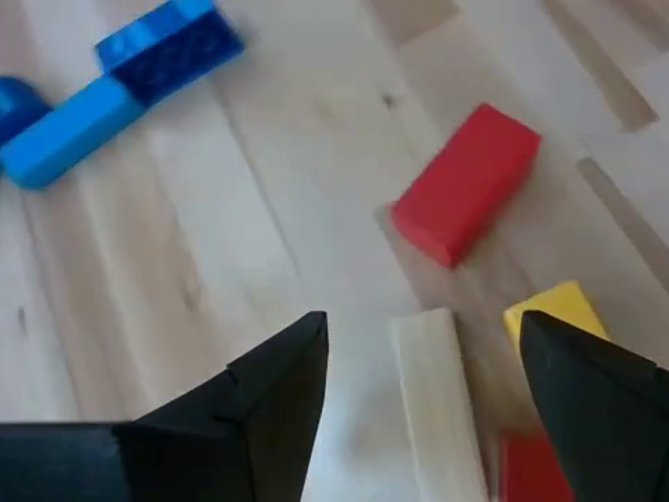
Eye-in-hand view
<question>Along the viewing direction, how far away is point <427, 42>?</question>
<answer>About 23 centimeters.</answer>
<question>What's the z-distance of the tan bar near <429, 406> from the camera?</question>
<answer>About 18 centimeters.</answer>
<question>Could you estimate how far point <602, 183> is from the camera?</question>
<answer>About 19 centimeters.</answer>
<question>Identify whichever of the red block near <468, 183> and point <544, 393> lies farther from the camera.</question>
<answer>The red block near <468, 183>.</answer>
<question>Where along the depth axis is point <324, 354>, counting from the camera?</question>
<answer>About 10 centimeters.</answer>
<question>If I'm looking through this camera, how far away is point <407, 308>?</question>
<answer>About 20 centimeters.</answer>
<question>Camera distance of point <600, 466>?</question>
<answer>About 7 centimeters.</answer>
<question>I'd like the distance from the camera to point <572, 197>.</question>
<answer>About 19 centimeters.</answer>
